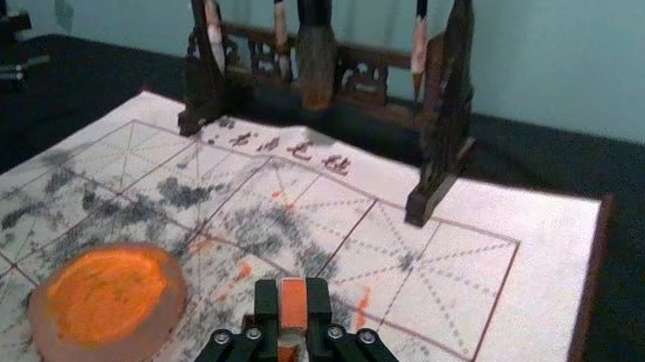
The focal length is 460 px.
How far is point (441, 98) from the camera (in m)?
0.30
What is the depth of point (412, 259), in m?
0.30
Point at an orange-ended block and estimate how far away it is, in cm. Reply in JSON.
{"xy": [293, 312], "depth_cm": 15.5}
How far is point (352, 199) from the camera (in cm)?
35.6
